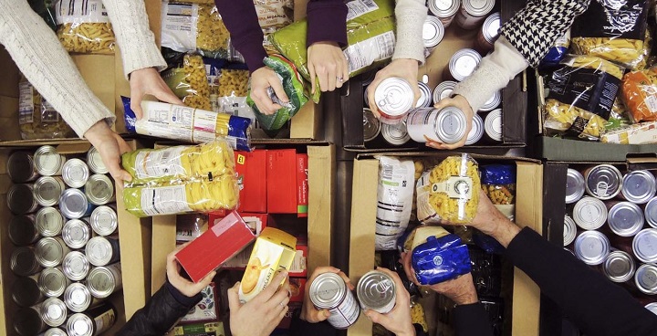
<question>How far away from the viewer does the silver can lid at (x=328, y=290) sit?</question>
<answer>114.7 cm</answer>
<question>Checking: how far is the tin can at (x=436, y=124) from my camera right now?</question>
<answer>117.9 cm</answer>
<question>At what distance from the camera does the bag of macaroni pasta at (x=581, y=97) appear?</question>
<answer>130.9 cm</answer>
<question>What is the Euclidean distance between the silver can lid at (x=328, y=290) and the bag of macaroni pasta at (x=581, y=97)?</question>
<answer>68.3 cm</answer>
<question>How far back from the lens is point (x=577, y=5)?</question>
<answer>117.3 cm</answer>
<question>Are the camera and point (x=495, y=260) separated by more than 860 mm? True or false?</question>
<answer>true</answer>
